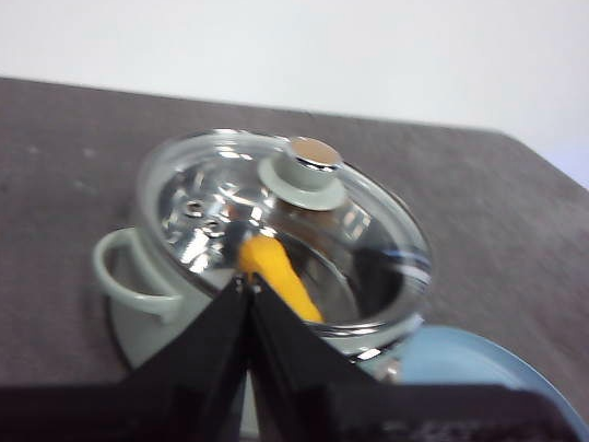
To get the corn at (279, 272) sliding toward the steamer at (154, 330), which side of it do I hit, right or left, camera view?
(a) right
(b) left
(a) right
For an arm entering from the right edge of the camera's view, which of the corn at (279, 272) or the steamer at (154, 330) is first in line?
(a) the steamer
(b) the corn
(b) the corn
